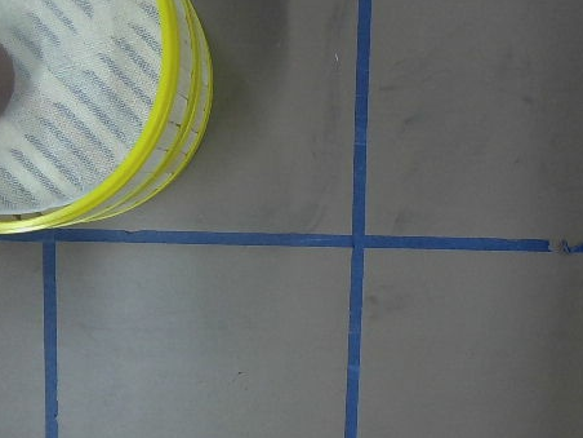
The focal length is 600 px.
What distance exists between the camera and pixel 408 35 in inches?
18.15

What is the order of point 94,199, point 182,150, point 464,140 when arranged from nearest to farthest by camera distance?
point 94,199, point 182,150, point 464,140

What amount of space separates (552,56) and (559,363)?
24.6 centimetres

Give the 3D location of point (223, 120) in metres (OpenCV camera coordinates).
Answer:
(-0.052, -0.076, 0.471)

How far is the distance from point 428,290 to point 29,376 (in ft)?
1.084

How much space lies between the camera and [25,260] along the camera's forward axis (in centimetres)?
48.5

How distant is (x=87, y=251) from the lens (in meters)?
0.482

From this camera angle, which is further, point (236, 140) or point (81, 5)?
point (236, 140)

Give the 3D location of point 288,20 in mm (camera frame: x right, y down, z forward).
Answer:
(-2, -152, 464)

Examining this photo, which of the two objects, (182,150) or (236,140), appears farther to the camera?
(236,140)

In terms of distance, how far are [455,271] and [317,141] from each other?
0.498 ft

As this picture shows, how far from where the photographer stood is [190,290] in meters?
0.481

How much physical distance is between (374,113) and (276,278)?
15.2 centimetres

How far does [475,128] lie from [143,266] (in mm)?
284

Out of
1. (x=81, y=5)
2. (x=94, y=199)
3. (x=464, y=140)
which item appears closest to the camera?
(x=94, y=199)

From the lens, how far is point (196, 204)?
47.6 centimetres

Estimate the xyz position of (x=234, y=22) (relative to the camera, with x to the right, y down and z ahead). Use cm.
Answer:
(-4.4, -15.0, 46.6)

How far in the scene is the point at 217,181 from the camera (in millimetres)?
474

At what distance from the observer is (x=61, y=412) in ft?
1.614

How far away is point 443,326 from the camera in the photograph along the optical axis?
0.475 meters

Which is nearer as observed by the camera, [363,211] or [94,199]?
[94,199]

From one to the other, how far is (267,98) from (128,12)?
0.125 m

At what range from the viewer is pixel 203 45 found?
0.429 m
